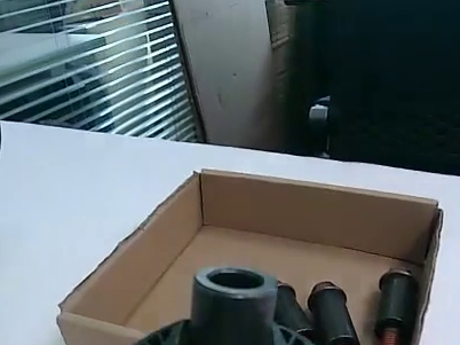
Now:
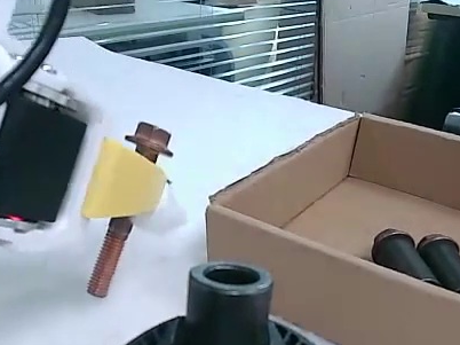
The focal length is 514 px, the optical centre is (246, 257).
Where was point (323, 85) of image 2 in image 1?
[197, 93]
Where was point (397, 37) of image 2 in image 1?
[259, 28]
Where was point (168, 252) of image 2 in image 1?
out of view
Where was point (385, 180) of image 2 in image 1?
[235, 224]
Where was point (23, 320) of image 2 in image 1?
out of view
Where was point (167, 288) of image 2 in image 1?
out of view
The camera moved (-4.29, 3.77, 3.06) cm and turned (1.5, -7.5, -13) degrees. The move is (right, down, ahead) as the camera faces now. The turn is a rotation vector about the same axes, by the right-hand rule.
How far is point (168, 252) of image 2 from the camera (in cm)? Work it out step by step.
Match in image 1: out of view, so can't triangulate
Depth ~ 25.7 cm
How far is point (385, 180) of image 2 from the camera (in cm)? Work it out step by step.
Match in image 1: (235, 224)
Lens distortion: small
Corrected for the turn = (235, 224) rotated by (-1.5, 7.5, 13) degrees = (308, 243)
Shift in x = 308 - 385 = -77 px
Pixels from centre = 308 - 246 = 62 px
Depth = (focal length * move right - pixels from centre * move ahead) / shift = (514 * (-4.29) - 62 * 3.06) / (-77) = (-2205.06 - 189.72) / (-77) = -2394.78 / (-77) = 31.1 cm
